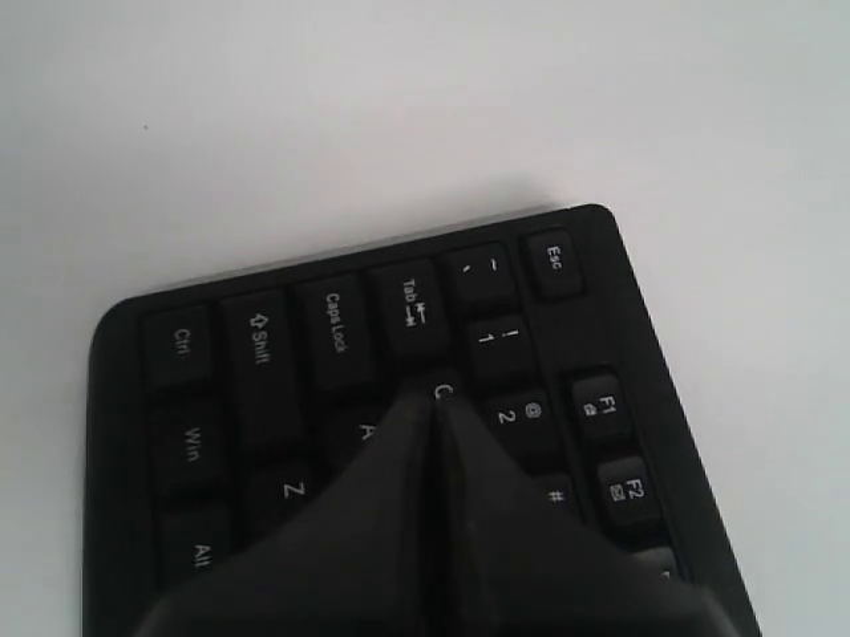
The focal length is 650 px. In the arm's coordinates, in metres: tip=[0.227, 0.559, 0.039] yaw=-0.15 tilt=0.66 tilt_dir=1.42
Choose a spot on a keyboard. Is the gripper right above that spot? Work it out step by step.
Keyboard: pixel (241, 390)
Spot straight below the gripper: (425, 482)
Error right in the picture ≈ -0.043 m
Error up in the picture ≈ 0.020 m
Picture right, in the arm's axes = (cos(yaw), sin(yaw)) = (cos(-0.15), sin(-0.15)) = (0.989, -0.149)
Picture up, in the arm's axes = (-sin(yaw), cos(yaw)) = (0.149, 0.989)
Move = error right * picture right + error up * picture up = -0.043 * (0.989, -0.149) + 0.020 * (0.149, 0.989) = (-0.040, 0.026) m
Goal = tip + move = (0.227, 0.559) + (-0.040, 0.026) = (0.187, 0.585) m
Length of the move = sqrt((-0.040)^2 + 0.026^2) = 0.048 m
Lined up (within 0.02 m)? 0.048 >= 0.02, so no
